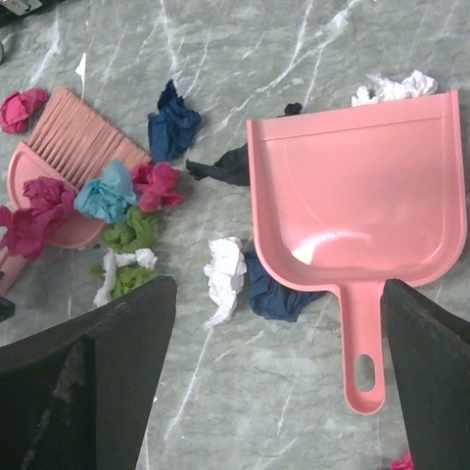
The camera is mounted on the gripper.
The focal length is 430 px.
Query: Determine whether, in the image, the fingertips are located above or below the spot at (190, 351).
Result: above
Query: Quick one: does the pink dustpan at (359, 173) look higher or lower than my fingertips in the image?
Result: higher
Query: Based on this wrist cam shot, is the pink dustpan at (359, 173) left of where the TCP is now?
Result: no
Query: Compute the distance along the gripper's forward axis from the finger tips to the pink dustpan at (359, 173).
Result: roughly 14.5 cm
